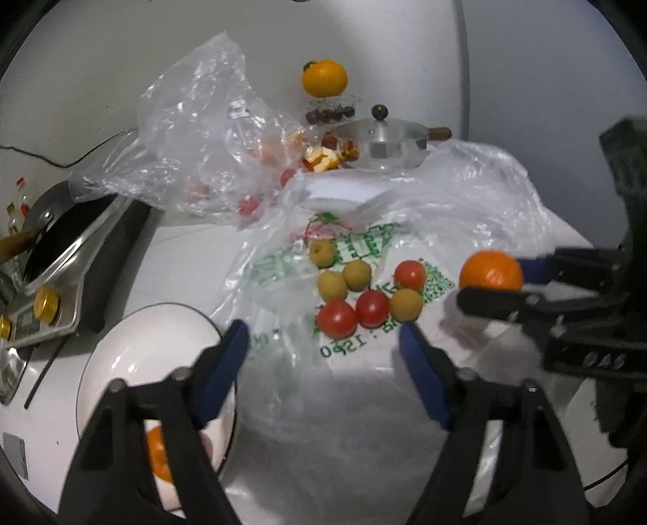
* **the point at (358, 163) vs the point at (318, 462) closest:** The point at (318, 462).
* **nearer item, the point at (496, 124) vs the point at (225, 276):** The point at (225, 276).
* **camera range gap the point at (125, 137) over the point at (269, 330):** 138 mm.
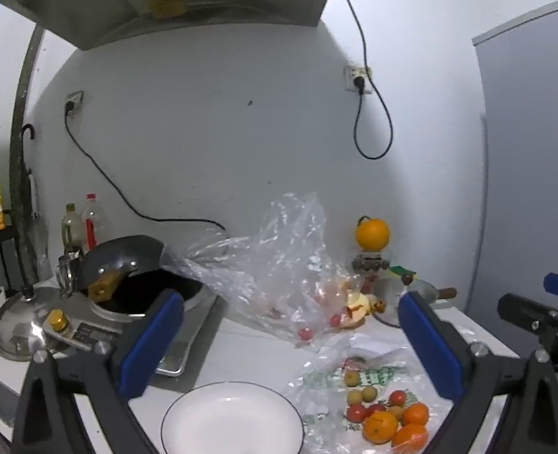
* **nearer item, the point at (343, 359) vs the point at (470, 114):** The point at (343, 359).
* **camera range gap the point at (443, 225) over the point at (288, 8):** 231 mm.
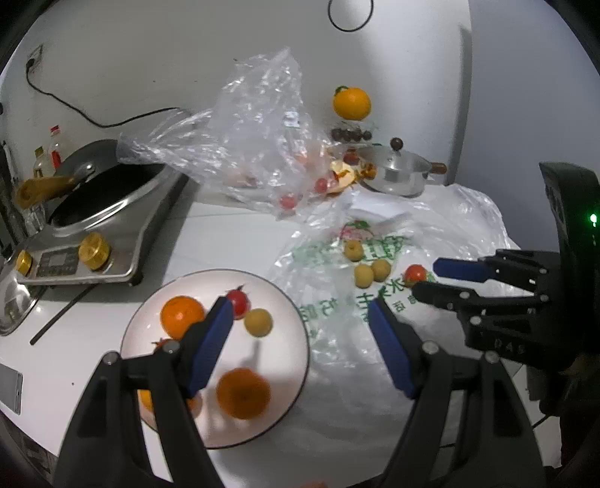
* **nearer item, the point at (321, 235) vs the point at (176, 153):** The point at (321, 235).
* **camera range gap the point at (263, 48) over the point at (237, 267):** 154 mm.
